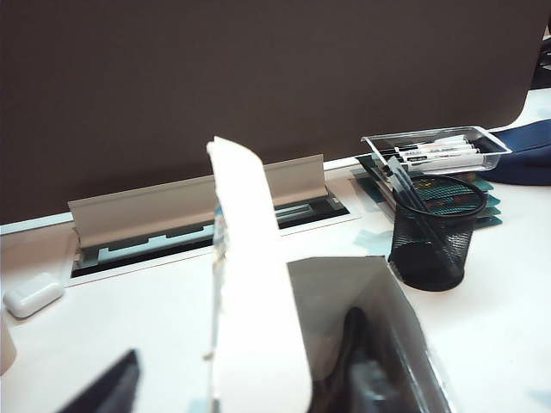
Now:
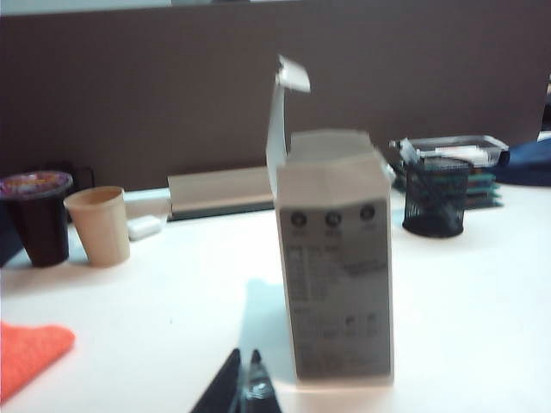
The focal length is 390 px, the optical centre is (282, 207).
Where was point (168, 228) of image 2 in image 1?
[73, 288]
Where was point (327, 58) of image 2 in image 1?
[278, 25]
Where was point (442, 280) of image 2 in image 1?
[457, 383]
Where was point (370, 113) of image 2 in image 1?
[335, 96]
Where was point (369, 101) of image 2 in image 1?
[334, 81]
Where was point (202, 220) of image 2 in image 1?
[123, 268]
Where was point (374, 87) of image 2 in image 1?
[341, 63]
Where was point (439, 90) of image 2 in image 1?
[419, 63]
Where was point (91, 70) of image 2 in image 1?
out of view
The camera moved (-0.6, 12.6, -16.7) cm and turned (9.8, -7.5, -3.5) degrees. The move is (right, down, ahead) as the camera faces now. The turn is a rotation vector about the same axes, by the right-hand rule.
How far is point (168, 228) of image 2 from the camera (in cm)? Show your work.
Same point in image 1: (73, 288)
Lens distortion: small
With the camera's turn undone = (73, 288) rotated by (-9.8, 7.5, 3.5) degrees = (120, 342)
Parallax in y = 342 - 228 = 114 px
Pixels from centre = 342 - 207 = 135 px
Depth = (focal length * move down - pixels from centre * move ahead) / parallax = (390 * 12.6 - 135 * (-16.7)) / 114 = (4914 - (-2254.5)) / 114 = 7168.5 / 114 = 62.9 cm
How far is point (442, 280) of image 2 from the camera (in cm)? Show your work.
Same point in image 1: (457, 383)
Lens distortion: small
With the camera's turn undone = (457, 383) rotated by (-9.8, 7.5, 3.5) degrees = (531, 503)
Parallax in y = 503 - 280 = 223 px
Pixels from centre = 503 - 207 = 296 px
Depth = (focal length * move down - pixels from centre * move ahead) / parallax = (390 * 12.6 - 296 * (-16.7)) / 223 = (4914 - (-4943.2)) / 223 = 9857.2 / 223 = 44.2 cm
